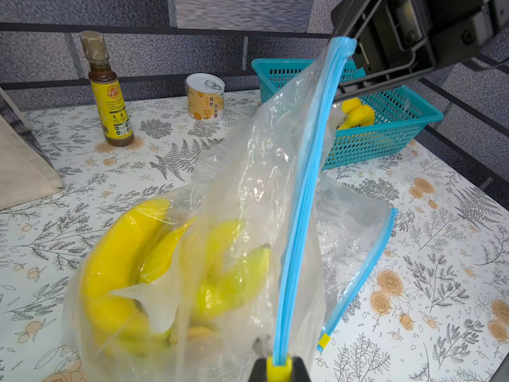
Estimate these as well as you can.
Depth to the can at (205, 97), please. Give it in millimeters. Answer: In this image, the depth of the can at (205, 97) is roughly 499 millimeters.
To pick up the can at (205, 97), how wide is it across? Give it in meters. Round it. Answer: A gripper closing on the can at (205, 97) needs an opening of about 0.07 meters.
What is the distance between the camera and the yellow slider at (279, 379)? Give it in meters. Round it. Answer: Relative to the camera, the yellow slider at (279, 379) sits at a depth of 0.08 meters.
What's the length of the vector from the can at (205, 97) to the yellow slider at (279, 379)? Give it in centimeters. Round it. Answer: The real-world distance between the can at (205, 97) and the yellow slider at (279, 379) is approximately 52 centimeters.
